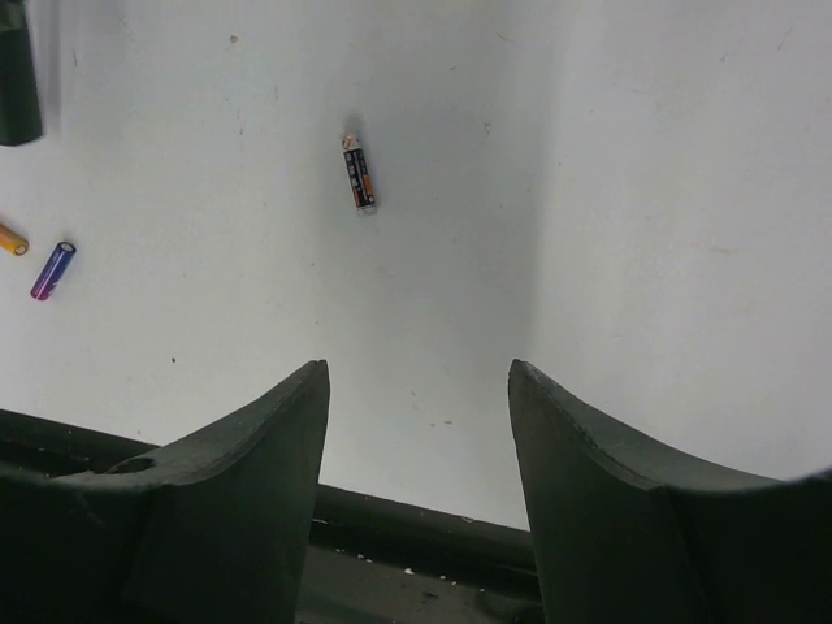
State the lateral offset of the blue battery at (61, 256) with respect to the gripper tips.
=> Left 22.2 cm
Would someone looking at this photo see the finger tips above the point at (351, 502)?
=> Yes
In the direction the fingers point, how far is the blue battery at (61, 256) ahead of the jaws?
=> Approximately 14.4 cm
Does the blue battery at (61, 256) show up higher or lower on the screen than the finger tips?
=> Higher
